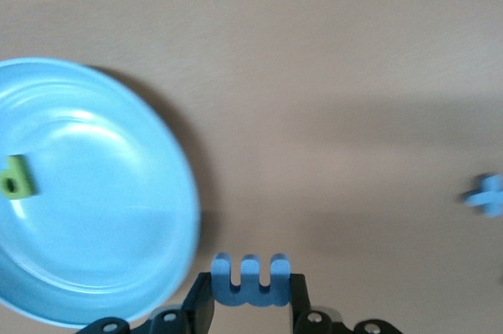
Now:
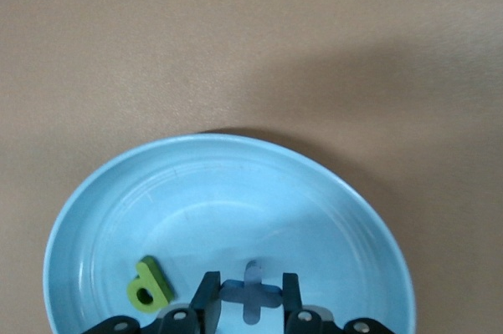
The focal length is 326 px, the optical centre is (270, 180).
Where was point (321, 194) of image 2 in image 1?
[151, 127]
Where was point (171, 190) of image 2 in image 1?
[44, 105]
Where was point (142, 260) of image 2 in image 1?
[14, 156]
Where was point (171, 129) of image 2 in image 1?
[53, 58]
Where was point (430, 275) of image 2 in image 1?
[232, 208]
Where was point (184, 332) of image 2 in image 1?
on the gripper
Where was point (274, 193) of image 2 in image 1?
[122, 122]
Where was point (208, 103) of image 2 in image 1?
[83, 44]
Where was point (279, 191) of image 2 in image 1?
[125, 121]
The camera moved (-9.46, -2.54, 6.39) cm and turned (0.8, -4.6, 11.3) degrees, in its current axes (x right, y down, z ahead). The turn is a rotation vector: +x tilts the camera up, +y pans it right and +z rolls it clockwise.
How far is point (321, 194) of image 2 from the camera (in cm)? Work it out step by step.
In image 1: (151, 127)
Lens distortion: small
With the camera's turn undone = (151, 127) rotated by (-0.8, 4.6, -11.3) degrees = (173, 154)
Disparity in x = 173 − 321 = -148 px
Pixels from centre = 173 − 270 = -97 px
Depth = (focal length × move right − pixels from centre × move ahead) / disparity = (326 × (-9.46) − (-97) × 6.39) / (-148) = (-3083.96 − (-619.83)) / (-148) = -2464.13 / (-148) = 16.6 cm
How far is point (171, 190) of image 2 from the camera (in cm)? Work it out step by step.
In image 1: (44, 105)
Lens distortion: small
With the camera's turn undone = (44, 105) rotated by (-0.8, 4.6, -11.3) degrees = (72, 154)
Disparity in x = 72 − 171 = -99 px
Pixels from centre = 72 − 270 = -198 px
Depth = (focal length × move right − pixels from centre × move ahead) / disparity = (326 × (-9.46) − (-198) × 6.39) / (-99) = (-3083.96 − (-1265.22)) / (-99) = -1818.74 / (-99) = 18.4 cm
